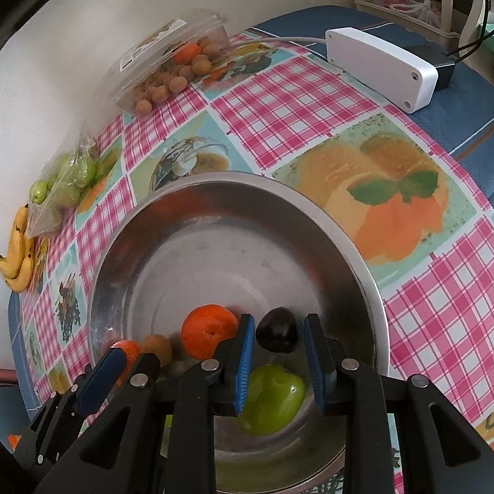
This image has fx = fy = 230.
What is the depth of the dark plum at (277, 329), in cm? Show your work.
True span ≈ 2.6 cm
Opposite edges: (277, 308), (277, 353)
Apparent span = 353 - 308 = 45 px
Distance = focal length · true span / apparent span = 230 · 2.6 / 45 = 13.3 cm
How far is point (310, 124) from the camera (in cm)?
17.3
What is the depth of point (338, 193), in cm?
15.5
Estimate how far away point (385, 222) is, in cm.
14.3
